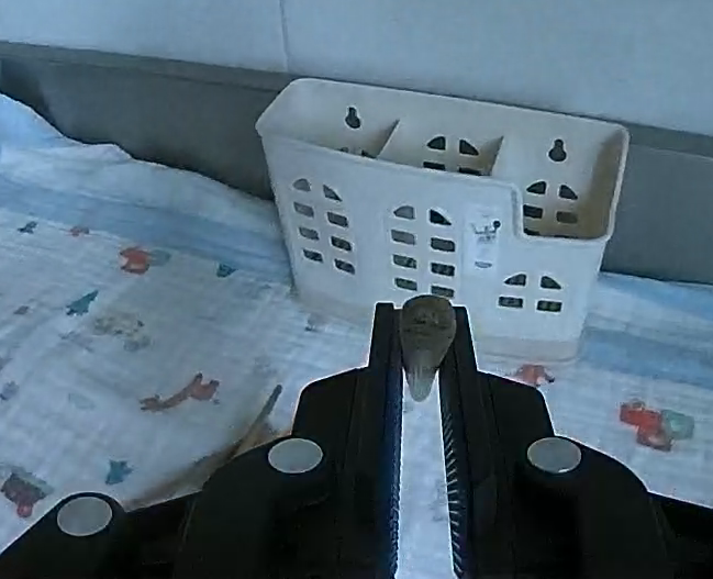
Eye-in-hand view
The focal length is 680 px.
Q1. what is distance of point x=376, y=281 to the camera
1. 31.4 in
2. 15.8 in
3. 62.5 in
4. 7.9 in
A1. 2. 15.8 in

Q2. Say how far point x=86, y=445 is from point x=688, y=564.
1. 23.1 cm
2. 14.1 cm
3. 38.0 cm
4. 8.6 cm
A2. 3. 38.0 cm

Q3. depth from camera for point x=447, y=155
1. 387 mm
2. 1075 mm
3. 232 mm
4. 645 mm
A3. 1. 387 mm

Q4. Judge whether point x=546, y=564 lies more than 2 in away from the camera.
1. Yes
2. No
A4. 1. Yes

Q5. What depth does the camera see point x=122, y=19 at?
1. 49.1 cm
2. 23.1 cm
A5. 1. 49.1 cm

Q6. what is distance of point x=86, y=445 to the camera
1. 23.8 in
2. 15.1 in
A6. 2. 15.1 in

